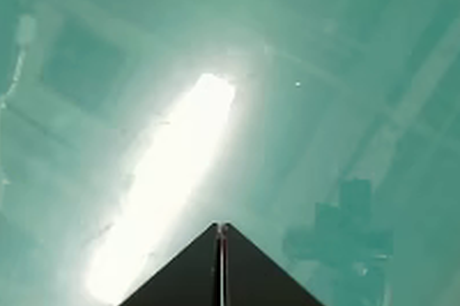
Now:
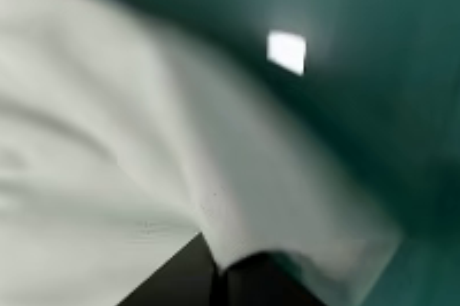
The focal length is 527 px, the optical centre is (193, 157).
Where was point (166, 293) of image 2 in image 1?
on the gripper
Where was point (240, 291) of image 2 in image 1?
on the gripper
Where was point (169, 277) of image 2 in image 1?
on the gripper
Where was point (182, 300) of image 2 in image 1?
on the gripper
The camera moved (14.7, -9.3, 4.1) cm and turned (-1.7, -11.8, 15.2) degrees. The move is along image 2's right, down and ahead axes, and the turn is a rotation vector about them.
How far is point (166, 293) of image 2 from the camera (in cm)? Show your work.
Same point in image 1: it moves with the camera, so can't triangulate
Estimated depth ≈ 14.0 cm
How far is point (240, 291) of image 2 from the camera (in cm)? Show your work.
Same point in image 1: it moves with the camera, so can't triangulate
Estimated depth ≈ 14.3 cm
